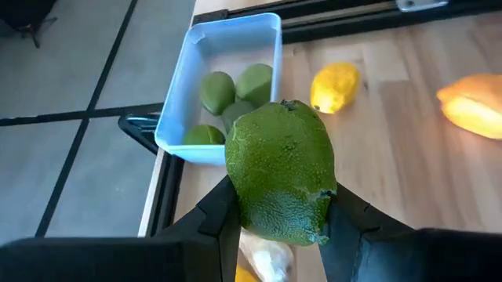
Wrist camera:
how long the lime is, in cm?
About 4.7 cm, I think.
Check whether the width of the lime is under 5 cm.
Yep
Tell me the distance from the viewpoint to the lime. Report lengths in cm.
Maybe 7.7 cm.
